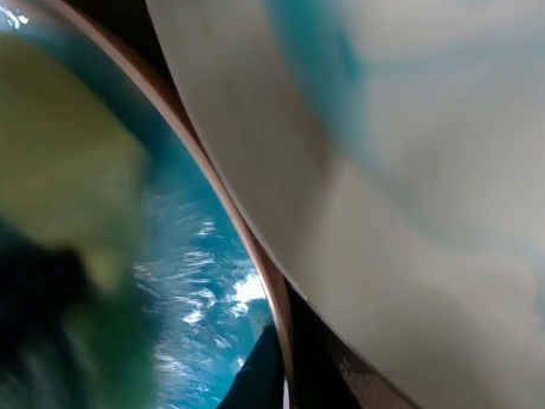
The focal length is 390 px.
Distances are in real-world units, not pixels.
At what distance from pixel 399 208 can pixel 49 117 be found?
0.091 meters

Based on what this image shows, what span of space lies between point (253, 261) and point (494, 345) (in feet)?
0.169

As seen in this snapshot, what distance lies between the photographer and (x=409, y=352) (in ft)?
0.259

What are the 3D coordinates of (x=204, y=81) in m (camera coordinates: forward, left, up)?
(0.080, 0.014, 0.025)

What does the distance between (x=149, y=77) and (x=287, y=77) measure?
3.3 cm

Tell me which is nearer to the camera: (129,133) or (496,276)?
(496,276)

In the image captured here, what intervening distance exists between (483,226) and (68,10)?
10.0 centimetres

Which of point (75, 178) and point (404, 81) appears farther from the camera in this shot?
point (75, 178)

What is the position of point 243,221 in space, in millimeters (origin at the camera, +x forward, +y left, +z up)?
(84, 6, -4)

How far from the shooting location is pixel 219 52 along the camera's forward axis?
77 millimetres

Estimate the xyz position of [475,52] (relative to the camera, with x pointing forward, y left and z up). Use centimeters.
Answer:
(6.1, -3.3, 2.5)

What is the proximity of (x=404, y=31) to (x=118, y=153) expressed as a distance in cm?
7.2

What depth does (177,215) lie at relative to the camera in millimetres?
99

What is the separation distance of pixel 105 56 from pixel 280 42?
0.043m

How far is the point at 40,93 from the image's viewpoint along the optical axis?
101mm

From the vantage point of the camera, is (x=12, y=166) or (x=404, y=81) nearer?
(x=404, y=81)

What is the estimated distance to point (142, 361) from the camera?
0.121 metres

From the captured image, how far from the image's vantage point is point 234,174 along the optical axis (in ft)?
0.274

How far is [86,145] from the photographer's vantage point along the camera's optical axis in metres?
0.102

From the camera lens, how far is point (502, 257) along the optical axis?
0.071m

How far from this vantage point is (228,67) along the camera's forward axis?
3.05 inches
